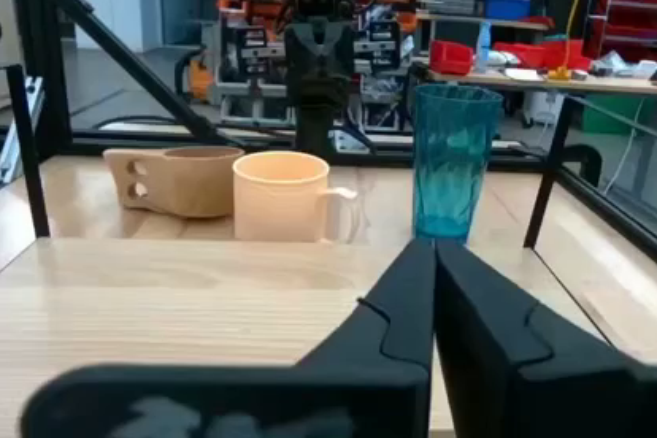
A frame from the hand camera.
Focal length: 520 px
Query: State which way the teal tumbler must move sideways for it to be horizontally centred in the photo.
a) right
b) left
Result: b
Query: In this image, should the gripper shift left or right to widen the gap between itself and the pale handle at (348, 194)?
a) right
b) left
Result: a
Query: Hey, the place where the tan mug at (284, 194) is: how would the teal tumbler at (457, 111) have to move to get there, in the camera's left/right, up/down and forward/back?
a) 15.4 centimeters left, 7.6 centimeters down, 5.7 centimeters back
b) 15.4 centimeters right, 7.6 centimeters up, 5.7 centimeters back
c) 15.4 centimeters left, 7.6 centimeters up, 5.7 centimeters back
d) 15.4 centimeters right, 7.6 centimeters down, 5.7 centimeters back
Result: a
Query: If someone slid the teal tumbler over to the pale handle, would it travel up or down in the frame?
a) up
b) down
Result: b
